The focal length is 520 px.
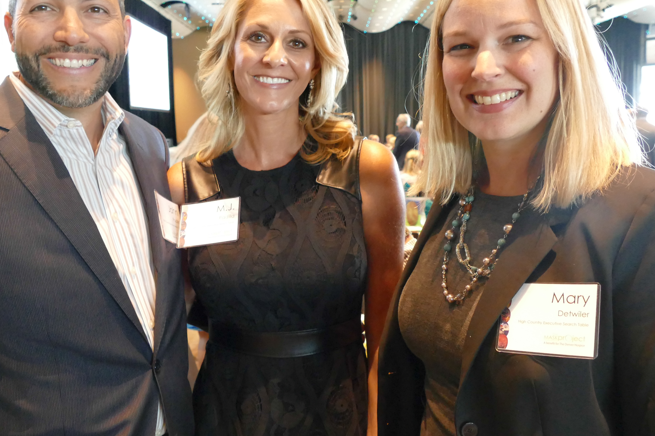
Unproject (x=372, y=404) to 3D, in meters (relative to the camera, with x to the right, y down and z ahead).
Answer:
(0.13, 0.55, 1.60)

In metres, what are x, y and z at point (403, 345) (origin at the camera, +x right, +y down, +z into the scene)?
(0.18, 0.30, 1.28)

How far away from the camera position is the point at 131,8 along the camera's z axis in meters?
9.39

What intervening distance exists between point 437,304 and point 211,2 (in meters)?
10.9

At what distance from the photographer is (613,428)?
3.29 feet

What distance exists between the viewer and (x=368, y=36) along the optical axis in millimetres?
18131

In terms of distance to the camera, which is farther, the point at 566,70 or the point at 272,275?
the point at 272,275

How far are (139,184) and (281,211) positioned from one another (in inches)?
16.5

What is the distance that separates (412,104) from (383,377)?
18.7 meters

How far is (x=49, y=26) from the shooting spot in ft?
3.65

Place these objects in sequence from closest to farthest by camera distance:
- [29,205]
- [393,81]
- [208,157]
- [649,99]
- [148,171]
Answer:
[29,205]
[148,171]
[208,157]
[649,99]
[393,81]

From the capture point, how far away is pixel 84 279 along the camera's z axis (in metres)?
1.05

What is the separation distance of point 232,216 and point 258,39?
1.78 ft

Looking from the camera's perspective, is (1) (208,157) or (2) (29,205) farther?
(1) (208,157)

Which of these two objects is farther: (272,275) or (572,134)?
(272,275)

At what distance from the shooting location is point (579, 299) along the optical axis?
3.16 feet

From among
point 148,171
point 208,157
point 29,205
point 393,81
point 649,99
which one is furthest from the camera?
point 393,81

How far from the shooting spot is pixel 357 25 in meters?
17.3

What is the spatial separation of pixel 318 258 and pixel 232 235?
258 millimetres

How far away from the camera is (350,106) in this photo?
61.6 feet

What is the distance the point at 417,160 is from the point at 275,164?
2.22ft

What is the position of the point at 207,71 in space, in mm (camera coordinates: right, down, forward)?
(-408, -500, 1716)

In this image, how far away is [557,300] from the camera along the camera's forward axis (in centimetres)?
98
